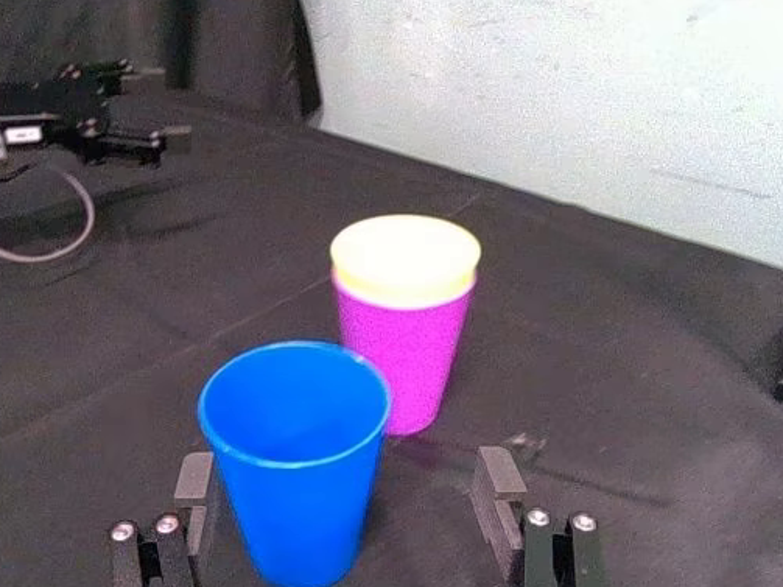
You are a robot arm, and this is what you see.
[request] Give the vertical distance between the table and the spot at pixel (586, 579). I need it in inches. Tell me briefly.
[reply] It's 4.0 inches up.
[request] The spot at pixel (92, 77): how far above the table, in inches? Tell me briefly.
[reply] It's 4.7 inches up.
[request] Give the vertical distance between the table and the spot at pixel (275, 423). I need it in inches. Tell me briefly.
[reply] Its height is 1.9 inches.
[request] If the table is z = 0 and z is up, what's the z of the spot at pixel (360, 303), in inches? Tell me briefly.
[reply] It's 3.1 inches up.
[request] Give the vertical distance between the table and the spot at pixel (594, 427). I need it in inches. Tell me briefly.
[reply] It's 0.0 inches up.
